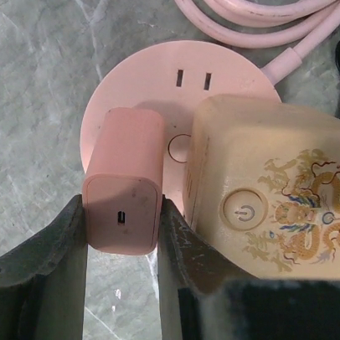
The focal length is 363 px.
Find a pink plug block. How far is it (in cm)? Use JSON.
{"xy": [125, 177], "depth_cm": 12.2}
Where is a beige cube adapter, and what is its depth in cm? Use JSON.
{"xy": [291, 193], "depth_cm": 11.4}
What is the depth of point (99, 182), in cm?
12.4
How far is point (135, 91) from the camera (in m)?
0.170
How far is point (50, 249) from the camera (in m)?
0.089
